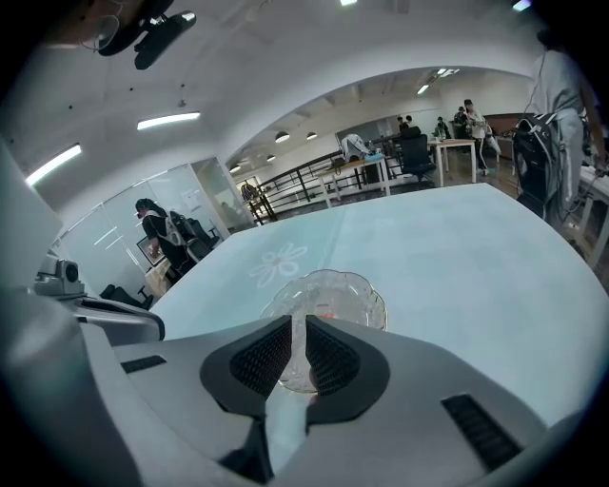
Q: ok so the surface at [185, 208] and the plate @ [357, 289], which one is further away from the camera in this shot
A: The surface at [185, 208]
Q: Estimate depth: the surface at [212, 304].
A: 29.6 cm
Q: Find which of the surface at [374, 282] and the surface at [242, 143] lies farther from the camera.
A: The surface at [242, 143]
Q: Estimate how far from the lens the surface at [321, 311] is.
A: 18.4 cm
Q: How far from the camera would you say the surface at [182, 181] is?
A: 238.4 cm
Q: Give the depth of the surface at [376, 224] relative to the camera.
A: 30.9 cm
